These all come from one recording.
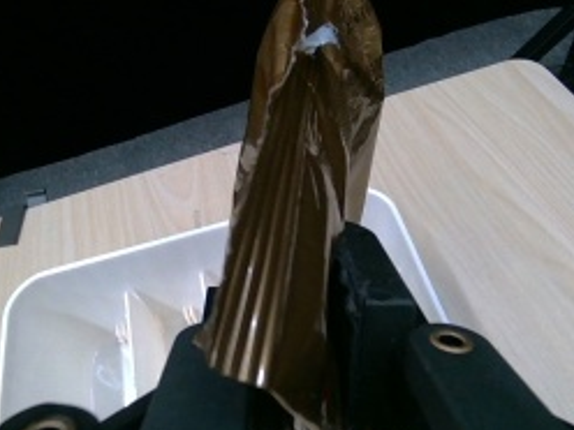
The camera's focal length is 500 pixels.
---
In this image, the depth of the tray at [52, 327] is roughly 12.4in.
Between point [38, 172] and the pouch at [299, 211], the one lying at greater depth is point [38, 172].
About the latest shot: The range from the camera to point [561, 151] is 16.9in.
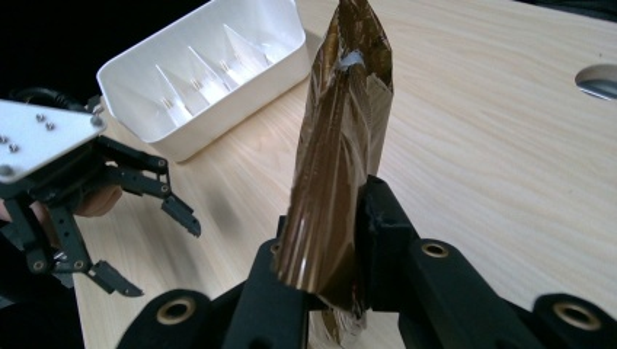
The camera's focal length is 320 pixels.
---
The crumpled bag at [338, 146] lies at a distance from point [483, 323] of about 1.6in.
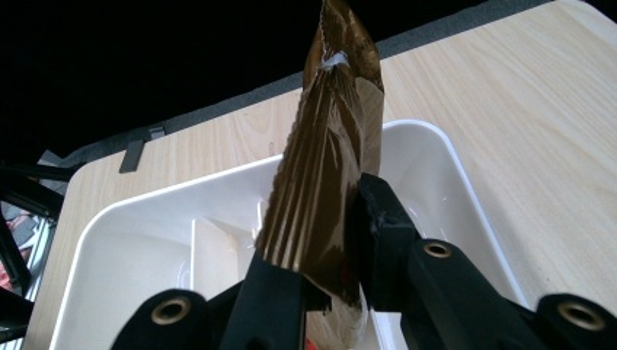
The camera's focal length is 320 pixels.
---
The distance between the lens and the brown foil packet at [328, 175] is 2.7in.
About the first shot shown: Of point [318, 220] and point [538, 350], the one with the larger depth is point [538, 350].
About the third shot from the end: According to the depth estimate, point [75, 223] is 17.4in from the camera.
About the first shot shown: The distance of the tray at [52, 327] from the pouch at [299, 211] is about 11.7in.
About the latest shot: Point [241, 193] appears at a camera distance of 8.6in.
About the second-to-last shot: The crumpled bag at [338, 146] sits 2.7in from the camera.
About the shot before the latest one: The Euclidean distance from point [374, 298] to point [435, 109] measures 11.6in.
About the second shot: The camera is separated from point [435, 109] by 13.0in.
